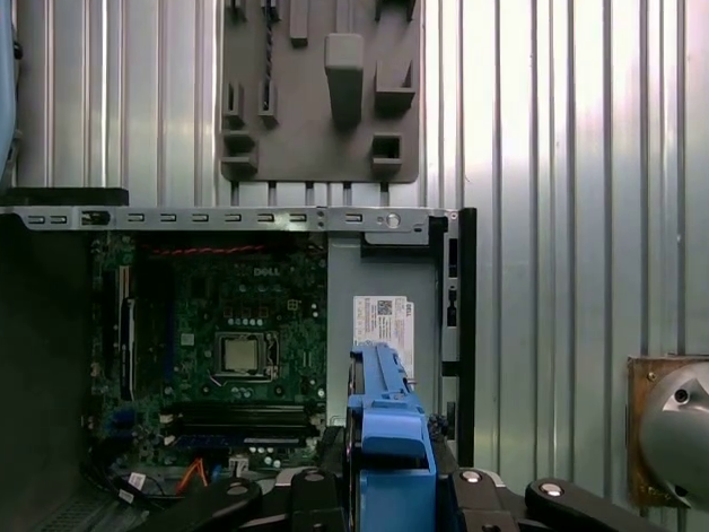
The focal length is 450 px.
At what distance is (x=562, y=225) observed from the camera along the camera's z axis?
47.2 cm

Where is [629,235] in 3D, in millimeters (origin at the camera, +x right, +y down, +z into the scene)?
(293, -32, 471)

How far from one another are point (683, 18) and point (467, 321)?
0.444 meters

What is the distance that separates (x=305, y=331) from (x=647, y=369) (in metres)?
0.358

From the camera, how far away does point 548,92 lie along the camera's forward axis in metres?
0.474

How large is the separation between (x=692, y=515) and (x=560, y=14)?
55.0 centimetres

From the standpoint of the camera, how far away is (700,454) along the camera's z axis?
39.4cm

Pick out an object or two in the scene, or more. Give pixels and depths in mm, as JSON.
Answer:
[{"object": "blue carrier", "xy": [385, 446], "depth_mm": 120}, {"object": "grey power supply box", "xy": [379, 277], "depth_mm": 315}]

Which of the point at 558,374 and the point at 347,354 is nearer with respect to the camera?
the point at 347,354

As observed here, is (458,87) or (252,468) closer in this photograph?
(252,468)

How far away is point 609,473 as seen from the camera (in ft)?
1.530

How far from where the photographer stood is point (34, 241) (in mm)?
361

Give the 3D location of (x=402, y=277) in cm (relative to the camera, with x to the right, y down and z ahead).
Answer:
(3.4, 0.8, 31.5)

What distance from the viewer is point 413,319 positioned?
31.4cm

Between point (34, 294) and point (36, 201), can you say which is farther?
point (34, 294)

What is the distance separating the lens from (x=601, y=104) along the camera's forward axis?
47.3 cm

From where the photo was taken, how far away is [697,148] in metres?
0.471

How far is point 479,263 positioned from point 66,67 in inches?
19.20
